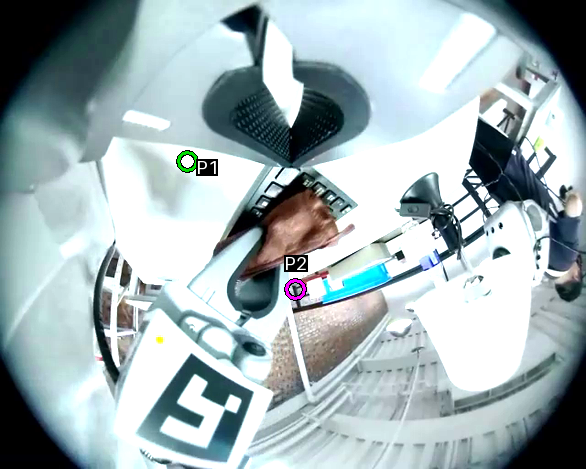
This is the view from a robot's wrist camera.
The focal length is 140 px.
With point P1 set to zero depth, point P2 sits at 229.4 centimetres.
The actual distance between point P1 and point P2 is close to 252.4 centimetres.
